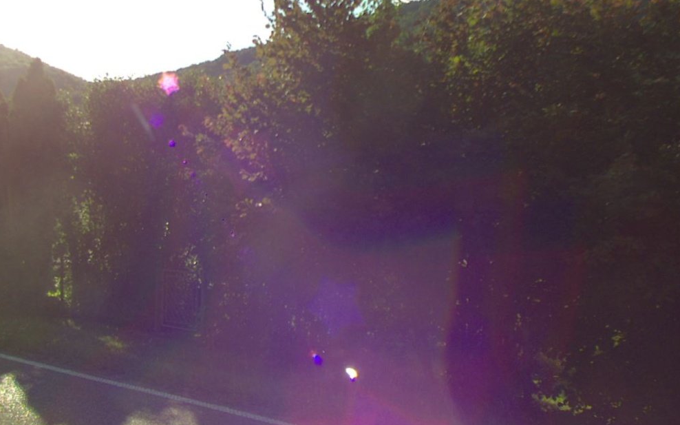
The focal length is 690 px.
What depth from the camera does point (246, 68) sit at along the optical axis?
27.6ft

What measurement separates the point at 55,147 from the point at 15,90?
1.75 metres

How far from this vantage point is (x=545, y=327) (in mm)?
8532

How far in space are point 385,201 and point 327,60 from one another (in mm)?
1871

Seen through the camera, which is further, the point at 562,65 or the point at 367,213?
the point at 562,65

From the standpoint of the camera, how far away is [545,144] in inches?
293

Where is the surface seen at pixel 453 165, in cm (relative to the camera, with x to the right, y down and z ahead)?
(113, -48, 747)

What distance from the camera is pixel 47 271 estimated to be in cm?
1295

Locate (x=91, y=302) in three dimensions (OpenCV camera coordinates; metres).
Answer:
(-4.47, 1.61, 11.92)

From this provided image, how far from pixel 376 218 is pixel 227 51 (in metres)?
3.16

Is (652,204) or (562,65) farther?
(562,65)

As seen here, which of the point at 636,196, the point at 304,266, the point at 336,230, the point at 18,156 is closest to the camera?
the point at 636,196

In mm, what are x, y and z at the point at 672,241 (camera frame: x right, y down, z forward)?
(2712, 232, 6390)

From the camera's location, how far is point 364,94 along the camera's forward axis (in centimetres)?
702

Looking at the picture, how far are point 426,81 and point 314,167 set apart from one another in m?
1.45

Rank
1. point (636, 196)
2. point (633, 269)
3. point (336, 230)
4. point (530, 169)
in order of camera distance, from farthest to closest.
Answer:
point (530, 169)
point (336, 230)
point (633, 269)
point (636, 196)

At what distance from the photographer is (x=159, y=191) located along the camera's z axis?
1013 cm

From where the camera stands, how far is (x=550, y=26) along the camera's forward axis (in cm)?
865

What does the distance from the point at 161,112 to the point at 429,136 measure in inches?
192

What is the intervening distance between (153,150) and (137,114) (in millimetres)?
889

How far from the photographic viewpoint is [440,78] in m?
7.54

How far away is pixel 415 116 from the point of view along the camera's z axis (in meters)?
7.85

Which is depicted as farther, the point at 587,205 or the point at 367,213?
the point at 587,205
